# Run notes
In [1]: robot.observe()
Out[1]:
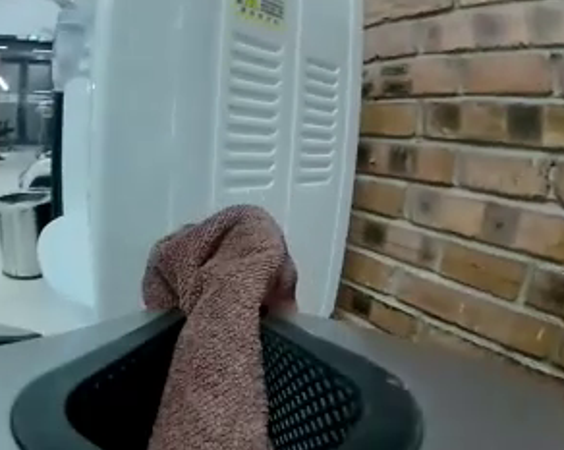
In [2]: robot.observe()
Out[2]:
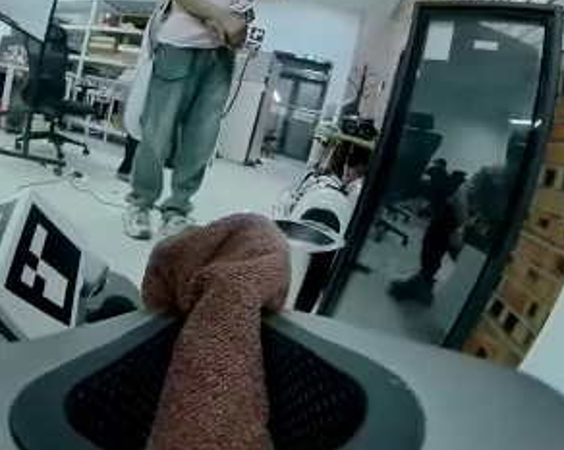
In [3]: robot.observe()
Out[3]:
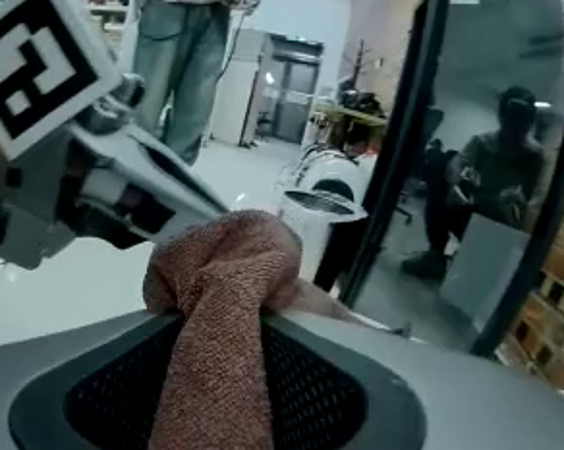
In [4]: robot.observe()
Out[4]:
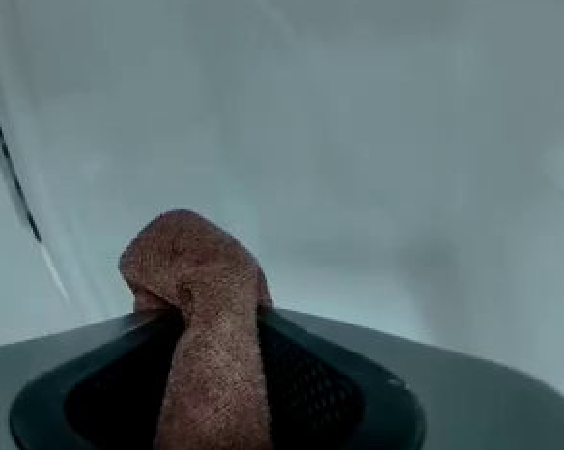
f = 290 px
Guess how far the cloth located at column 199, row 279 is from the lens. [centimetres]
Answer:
10.0 centimetres
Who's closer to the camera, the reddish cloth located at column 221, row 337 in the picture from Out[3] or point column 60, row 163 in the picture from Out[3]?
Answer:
the reddish cloth located at column 221, row 337 in the picture from Out[3]
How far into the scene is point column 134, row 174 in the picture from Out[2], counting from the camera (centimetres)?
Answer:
118.2 centimetres
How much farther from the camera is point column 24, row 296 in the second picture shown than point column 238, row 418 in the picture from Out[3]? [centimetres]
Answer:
3.1 centimetres
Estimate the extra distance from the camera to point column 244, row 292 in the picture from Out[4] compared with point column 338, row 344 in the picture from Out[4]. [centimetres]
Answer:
2.2 centimetres
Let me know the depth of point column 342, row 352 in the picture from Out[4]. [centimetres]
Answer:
7.6 centimetres
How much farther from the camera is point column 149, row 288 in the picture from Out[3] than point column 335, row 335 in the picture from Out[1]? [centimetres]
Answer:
2.1 centimetres
